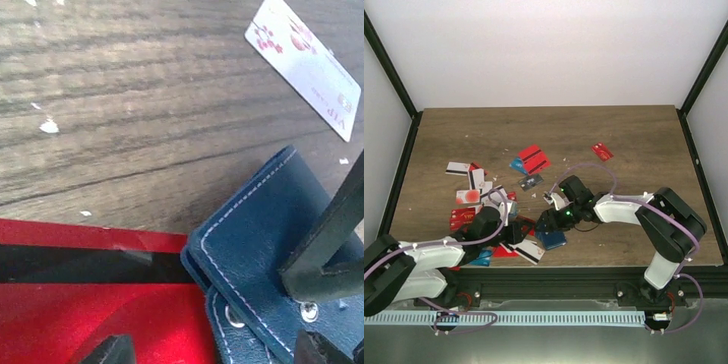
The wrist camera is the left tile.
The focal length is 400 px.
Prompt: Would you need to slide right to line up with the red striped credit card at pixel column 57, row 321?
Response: no

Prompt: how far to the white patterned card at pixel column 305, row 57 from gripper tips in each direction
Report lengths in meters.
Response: right: 0.053 m, then up: 0.056 m, then forward: 0.176 m

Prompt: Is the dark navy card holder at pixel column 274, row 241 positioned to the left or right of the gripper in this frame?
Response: right

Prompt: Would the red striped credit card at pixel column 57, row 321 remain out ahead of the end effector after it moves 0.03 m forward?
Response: no

